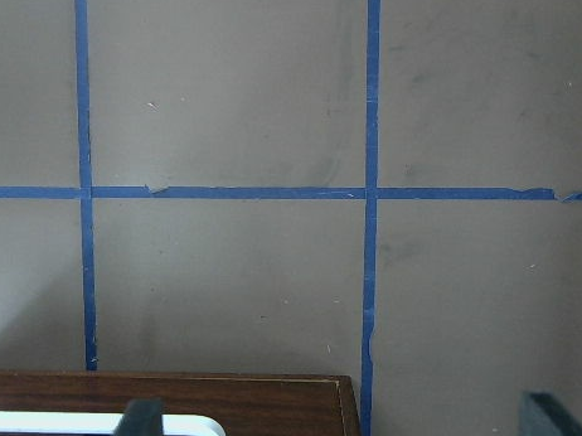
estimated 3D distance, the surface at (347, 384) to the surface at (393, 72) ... 10.3 in.
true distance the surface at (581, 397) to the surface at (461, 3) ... 13.9 in.
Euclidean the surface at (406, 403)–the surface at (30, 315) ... 13.3 in.
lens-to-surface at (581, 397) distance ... 20.2 in.
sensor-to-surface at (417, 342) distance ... 20.1 in.
